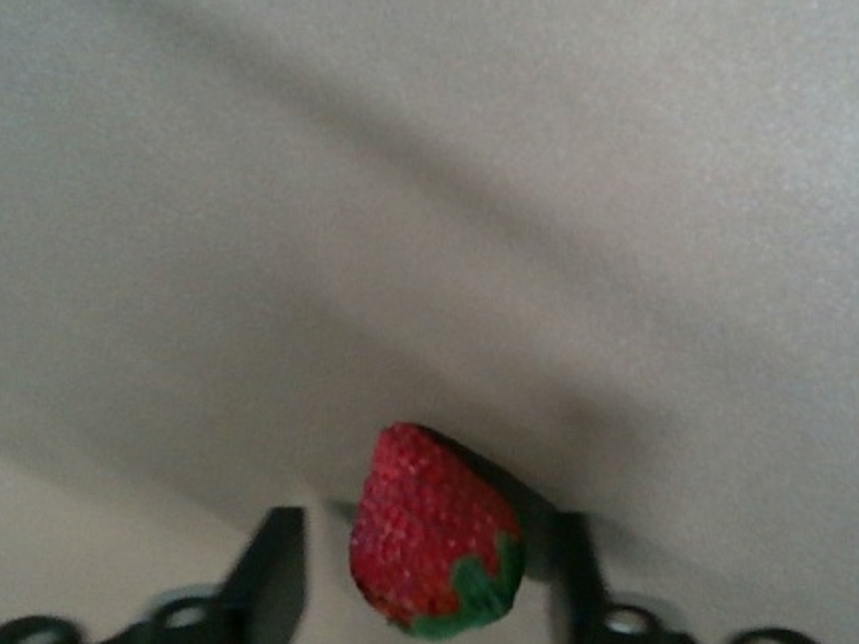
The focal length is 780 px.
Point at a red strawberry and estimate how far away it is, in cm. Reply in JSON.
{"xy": [435, 558], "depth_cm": 13.3}
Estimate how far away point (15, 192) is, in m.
0.150
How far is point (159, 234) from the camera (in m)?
0.148
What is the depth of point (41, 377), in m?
0.162
